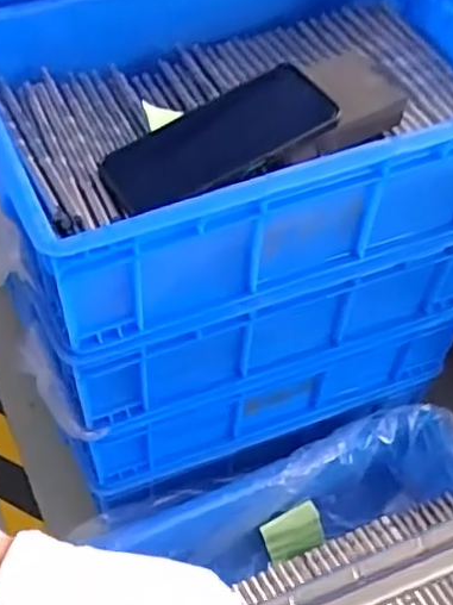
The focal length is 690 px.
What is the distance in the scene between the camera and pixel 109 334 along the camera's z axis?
51.2 cm

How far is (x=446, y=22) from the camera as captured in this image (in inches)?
29.52

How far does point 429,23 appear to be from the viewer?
73.9 cm

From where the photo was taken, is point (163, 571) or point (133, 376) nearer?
point (163, 571)

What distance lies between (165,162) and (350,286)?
17.6 cm

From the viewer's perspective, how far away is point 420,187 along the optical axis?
561 millimetres

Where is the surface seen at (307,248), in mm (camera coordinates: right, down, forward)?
(58, -36, 551)

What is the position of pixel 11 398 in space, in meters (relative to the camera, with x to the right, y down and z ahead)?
(-0.284, 0.125, 0.874)

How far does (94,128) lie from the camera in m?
0.578

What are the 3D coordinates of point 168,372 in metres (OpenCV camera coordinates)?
(-0.050, 0.060, 0.583)

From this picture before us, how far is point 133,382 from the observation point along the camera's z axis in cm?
57.0

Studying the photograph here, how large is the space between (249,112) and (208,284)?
0.131 m

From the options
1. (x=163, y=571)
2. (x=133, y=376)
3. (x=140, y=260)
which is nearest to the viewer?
(x=163, y=571)

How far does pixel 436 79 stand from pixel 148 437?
387 mm

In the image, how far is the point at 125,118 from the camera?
23.14 inches

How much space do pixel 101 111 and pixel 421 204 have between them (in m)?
0.264

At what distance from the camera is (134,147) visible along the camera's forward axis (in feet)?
1.786

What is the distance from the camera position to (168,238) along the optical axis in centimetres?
46.9

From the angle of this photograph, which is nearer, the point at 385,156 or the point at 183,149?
the point at 385,156

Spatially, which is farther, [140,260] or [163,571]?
[140,260]

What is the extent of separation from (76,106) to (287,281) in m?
0.229

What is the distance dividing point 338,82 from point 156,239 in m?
0.224

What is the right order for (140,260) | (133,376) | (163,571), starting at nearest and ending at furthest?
(163,571) < (140,260) < (133,376)
